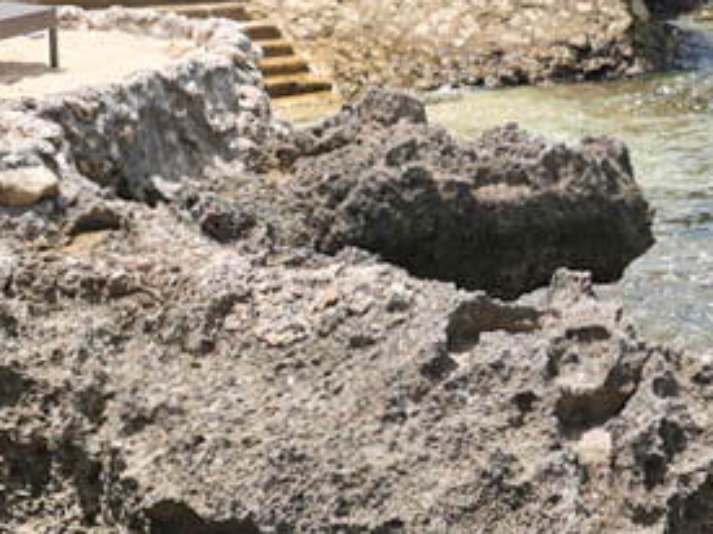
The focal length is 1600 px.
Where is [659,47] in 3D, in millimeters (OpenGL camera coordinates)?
(3669, 2654, -19160)

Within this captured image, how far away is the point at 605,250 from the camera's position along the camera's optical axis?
10254 millimetres

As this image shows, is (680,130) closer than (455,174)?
No

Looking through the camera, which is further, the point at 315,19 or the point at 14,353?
the point at 315,19

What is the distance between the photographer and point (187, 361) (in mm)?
6040

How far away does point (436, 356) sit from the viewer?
18.2 feet

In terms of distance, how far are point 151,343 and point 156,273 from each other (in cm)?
47

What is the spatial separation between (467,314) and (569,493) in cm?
97

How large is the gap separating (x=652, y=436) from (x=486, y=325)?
0.94 metres

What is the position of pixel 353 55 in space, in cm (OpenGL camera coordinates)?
(-2, 233, -1772)

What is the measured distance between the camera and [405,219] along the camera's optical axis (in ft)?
29.7

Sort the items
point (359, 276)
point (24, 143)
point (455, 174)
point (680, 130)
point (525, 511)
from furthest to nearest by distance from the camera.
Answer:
point (680, 130) → point (455, 174) → point (24, 143) → point (359, 276) → point (525, 511)

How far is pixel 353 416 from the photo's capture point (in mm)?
5489

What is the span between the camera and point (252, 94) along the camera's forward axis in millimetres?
10214

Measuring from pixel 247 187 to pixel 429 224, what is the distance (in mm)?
1062

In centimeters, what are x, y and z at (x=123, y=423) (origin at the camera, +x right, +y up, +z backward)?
(-84, -57, -594)

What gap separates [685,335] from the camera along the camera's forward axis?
1000cm

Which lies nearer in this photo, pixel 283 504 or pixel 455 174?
pixel 283 504

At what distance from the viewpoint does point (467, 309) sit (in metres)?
5.81

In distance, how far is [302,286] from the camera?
615 cm

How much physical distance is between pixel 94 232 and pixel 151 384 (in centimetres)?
140

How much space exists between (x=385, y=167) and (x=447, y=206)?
431 mm

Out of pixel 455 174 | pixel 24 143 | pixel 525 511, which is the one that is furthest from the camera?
pixel 455 174
